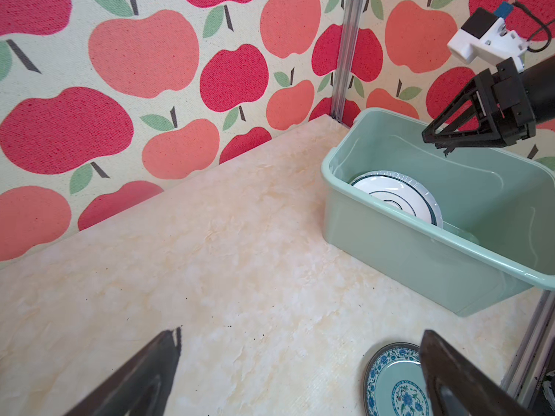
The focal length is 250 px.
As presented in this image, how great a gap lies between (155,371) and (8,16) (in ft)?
1.688

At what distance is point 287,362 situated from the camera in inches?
16.09

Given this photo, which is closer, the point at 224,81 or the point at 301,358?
the point at 301,358

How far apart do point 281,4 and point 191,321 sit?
65.5 cm

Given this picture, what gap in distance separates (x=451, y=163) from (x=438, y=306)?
0.873 ft

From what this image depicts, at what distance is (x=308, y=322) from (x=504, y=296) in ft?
0.987

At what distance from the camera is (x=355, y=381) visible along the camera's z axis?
1.275 feet

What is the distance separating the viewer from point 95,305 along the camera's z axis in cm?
47.8

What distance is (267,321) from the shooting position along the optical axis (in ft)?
1.469

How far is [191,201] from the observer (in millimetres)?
623

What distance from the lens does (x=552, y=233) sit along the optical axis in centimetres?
32.4

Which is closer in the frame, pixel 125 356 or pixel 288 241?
pixel 125 356

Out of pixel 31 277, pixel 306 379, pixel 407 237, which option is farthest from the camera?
pixel 31 277

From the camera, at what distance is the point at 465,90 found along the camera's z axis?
242mm

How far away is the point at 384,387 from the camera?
379 mm

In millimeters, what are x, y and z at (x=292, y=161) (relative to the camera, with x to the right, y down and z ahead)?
(44, -125, 707)

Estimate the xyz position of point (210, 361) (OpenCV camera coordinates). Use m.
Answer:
(-0.104, 0.227, 0.416)

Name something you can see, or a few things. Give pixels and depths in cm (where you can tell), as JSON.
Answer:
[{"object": "white black-rimmed emblem plate", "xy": [391, 196]}, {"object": "mint-green plastic bin", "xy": [410, 266], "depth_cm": 41.9}, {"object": "teal patterned plate", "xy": [398, 390], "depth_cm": 37.6}]
